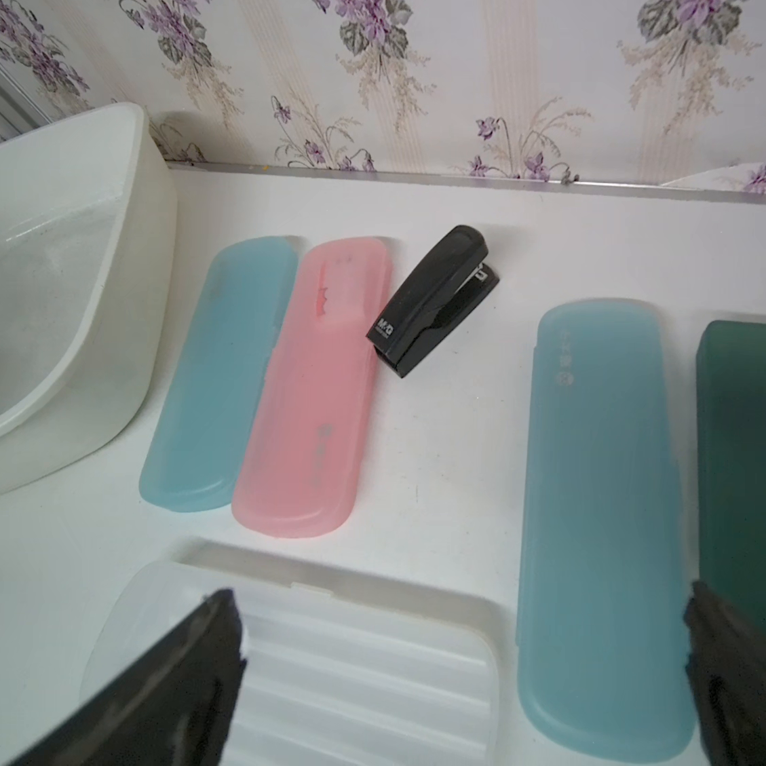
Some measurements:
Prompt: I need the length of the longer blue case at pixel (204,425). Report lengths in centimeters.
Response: 21.8 centimeters or so.

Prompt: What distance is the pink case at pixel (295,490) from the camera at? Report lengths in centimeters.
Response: Close to 27.6 centimeters.

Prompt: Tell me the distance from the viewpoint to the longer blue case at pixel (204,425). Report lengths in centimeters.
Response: About 32.1 centimeters.

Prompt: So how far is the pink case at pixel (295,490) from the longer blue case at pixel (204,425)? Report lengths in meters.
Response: Estimated: 0.097 meters.

